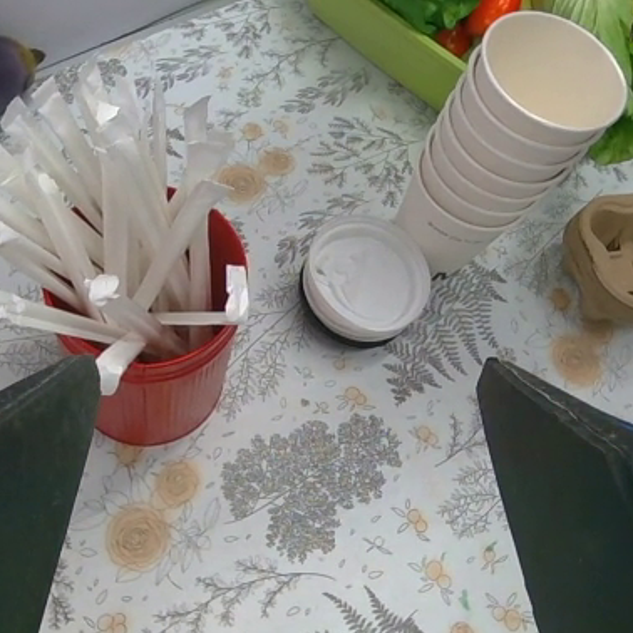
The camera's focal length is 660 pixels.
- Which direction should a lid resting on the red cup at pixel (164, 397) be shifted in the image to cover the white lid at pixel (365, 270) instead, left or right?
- Right.
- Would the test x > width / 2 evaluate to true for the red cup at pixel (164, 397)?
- No.
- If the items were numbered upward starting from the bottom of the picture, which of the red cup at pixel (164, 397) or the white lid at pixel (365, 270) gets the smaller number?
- The red cup.
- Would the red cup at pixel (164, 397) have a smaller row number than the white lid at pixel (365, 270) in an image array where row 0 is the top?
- No.
